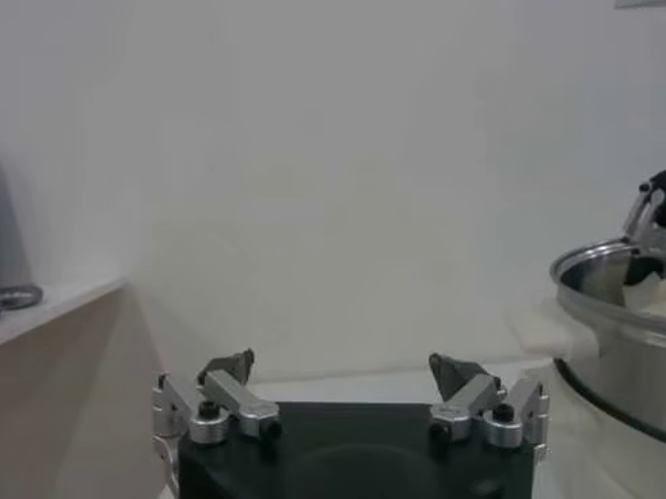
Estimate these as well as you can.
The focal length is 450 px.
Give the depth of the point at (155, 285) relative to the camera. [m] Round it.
Around 0.74m.
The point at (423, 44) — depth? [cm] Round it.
Around 63cm.
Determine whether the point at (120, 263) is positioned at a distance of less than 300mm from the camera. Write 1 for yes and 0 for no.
0
